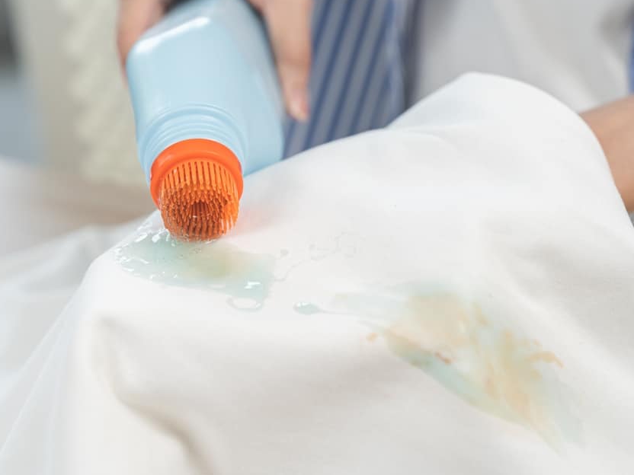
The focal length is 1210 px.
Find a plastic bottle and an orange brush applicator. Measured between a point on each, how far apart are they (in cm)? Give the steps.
Plastic bottle: at (204, 110), depth ≈ 61.6 cm
Orange brush applicator: at (196, 189), depth ≈ 58.2 cm
Offset in the image plane ≈ 4.1 cm
Depth offset = 61.6 − 58.2 = 3.4 cm
Straight-line distance = √(offset in the image plane² + depth offset²) = √(4.1² + 3.4²) = 5.3 cm
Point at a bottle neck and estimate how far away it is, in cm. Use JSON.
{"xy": [190, 130], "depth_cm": 59.8}
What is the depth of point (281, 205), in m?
0.62
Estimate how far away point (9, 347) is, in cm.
78.3
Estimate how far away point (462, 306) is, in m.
0.57
